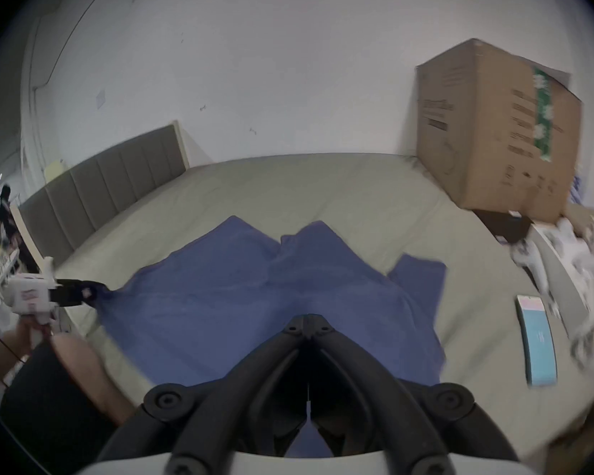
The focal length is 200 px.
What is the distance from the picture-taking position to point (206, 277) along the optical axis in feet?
1.191

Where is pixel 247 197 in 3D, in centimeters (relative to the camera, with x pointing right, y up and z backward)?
(-16.4, 13.2, -65.2)

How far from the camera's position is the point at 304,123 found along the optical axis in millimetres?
992

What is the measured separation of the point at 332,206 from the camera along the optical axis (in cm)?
53.0

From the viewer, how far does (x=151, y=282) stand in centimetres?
36.4

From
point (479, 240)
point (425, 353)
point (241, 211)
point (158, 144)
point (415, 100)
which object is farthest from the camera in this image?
point (158, 144)

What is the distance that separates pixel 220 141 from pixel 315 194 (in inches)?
36.59

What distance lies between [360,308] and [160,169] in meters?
1.345

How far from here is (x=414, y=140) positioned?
2.890 feet

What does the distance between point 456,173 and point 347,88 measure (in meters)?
0.695

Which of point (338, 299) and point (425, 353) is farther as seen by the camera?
point (338, 299)

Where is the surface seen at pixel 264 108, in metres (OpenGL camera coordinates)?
(-0.193, 0.721, -0.988)

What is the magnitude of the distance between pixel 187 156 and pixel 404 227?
146.8cm

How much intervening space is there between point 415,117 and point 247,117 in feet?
3.065

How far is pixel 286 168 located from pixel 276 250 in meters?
0.563

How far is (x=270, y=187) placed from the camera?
2.259 feet

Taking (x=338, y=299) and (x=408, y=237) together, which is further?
(x=408, y=237)

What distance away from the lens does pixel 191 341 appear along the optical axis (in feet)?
0.835

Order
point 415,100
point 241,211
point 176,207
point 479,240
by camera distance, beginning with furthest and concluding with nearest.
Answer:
point 415,100 > point 176,207 > point 241,211 > point 479,240

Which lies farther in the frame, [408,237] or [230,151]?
[230,151]

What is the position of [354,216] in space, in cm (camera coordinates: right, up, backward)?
(13.9, 5.2, -48.0)

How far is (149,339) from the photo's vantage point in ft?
0.832

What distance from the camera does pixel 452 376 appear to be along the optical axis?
162mm
